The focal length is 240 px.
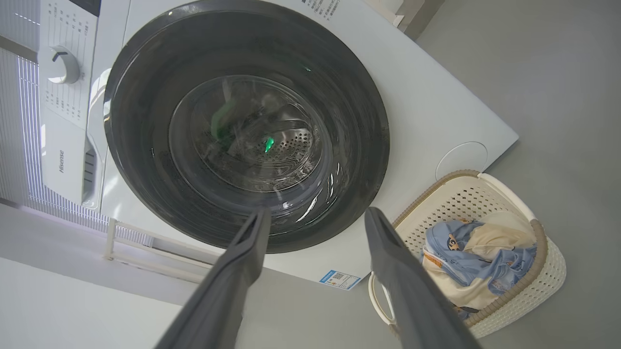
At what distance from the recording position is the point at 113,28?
32.2 centimetres

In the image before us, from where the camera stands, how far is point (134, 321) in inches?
55.49

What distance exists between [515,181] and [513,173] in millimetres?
18

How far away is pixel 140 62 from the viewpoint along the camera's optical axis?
11.96 inches

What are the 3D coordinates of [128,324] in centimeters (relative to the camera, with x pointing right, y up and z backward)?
(-108.6, -78.4, -139.6)

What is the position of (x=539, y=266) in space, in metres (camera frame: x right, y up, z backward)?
(0.272, -0.086, -0.272)

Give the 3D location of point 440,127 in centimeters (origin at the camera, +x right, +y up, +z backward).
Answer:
(24.0, 12.3, -43.7)

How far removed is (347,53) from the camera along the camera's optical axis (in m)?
0.315

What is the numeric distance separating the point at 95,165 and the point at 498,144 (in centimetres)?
78.0

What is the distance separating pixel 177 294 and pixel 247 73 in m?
1.795

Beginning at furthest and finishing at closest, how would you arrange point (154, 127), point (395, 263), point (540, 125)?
point (540, 125) → point (154, 127) → point (395, 263)

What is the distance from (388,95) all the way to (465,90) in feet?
0.446

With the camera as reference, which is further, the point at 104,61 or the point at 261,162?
the point at 261,162

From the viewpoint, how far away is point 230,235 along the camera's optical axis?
0.528 meters

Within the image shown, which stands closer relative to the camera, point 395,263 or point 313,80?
point 395,263

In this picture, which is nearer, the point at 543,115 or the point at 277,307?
the point at 543,115

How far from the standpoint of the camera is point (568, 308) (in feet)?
1.082

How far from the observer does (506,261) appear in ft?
1.066

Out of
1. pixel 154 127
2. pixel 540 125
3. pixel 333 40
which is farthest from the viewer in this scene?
pixel 540 125

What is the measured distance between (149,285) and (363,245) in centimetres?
166.7

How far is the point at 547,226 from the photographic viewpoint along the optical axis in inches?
15.40

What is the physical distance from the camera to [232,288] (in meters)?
0.071

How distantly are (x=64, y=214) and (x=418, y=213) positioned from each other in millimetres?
2322
